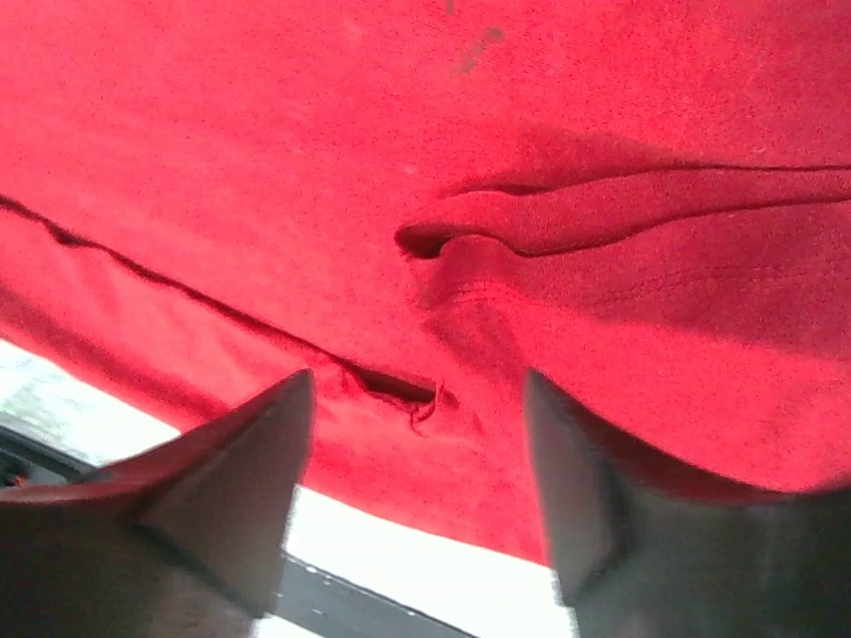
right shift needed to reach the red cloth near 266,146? No.
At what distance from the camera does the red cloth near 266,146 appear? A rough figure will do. 18 centimeters.
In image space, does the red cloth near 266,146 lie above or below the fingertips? Above.
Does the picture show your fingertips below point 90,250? Yes.
